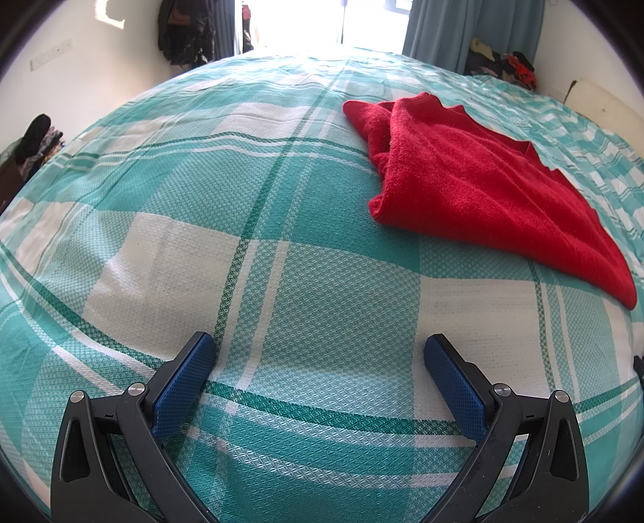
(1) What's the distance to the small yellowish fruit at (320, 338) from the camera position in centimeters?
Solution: Not found.
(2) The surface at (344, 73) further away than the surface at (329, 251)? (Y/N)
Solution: Y.
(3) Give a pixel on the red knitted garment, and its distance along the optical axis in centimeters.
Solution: (475, 188), 12.9 cm
